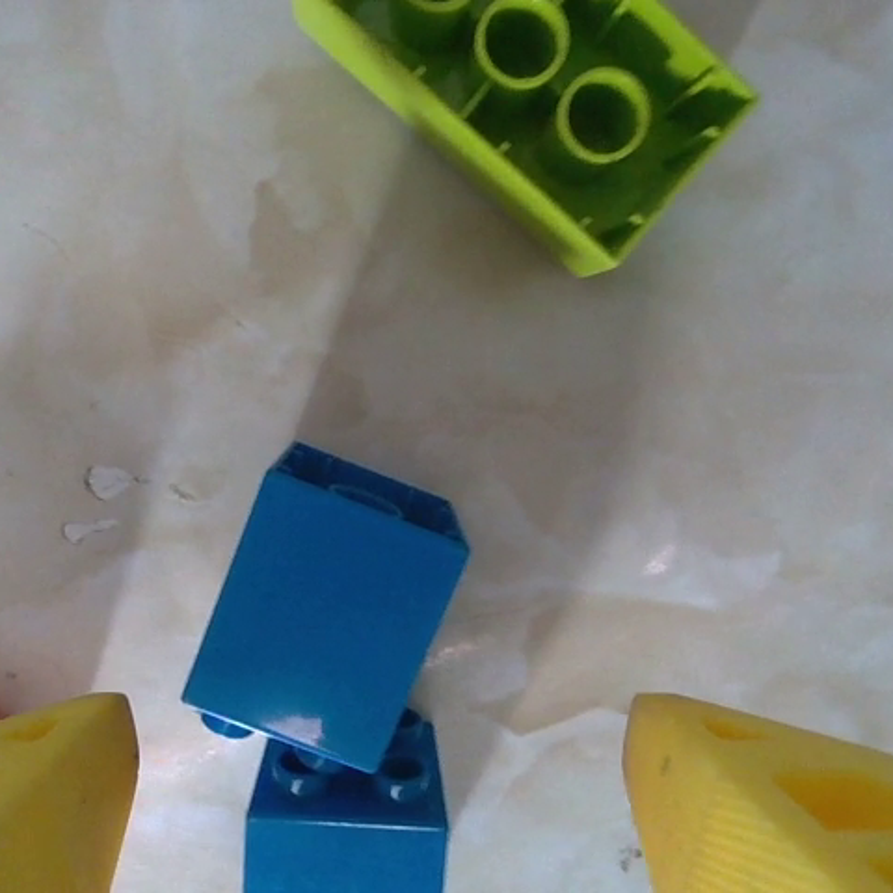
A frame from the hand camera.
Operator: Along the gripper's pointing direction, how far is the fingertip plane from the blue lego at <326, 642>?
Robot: About 19 mm, forward only.
